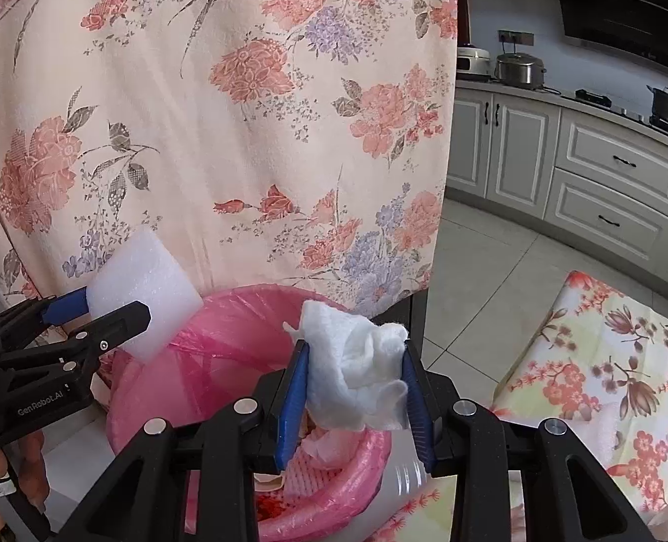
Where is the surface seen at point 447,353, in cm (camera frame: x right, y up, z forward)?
(39.3, -28.7, 98.2)

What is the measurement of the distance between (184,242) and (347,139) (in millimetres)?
238

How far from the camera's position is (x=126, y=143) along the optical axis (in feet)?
0.72

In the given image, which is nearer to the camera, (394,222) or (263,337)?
(263,337)

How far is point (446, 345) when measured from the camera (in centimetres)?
101.0

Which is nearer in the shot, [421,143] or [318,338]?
[318,338]

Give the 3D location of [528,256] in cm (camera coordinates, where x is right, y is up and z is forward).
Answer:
(96.7, 7.4, 130.8)

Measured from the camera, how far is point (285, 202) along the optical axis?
34.6 cm

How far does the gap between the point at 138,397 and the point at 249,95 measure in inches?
12.35

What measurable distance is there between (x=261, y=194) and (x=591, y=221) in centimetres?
160.1

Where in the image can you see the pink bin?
[233, 325]

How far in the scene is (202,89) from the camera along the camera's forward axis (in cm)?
24.1

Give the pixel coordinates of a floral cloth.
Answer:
[649,394]

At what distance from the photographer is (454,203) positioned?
181.0cm

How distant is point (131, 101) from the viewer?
20.2cm

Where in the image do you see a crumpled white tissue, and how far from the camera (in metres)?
[352, 374], 0.106 metres

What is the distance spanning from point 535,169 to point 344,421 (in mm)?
1675

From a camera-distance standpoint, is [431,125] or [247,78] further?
[431,125]

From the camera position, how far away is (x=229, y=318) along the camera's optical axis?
0.31m

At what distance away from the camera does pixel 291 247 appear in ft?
1.26
